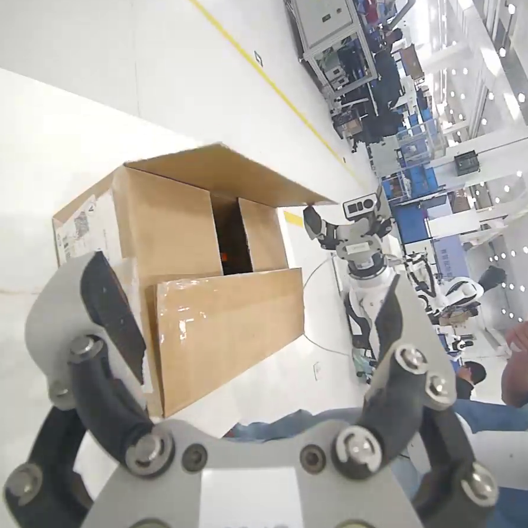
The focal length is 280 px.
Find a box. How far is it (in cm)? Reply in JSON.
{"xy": [217, 297], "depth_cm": 31.2}
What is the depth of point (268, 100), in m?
2.666
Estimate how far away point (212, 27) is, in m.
2.082
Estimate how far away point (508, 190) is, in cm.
631.5
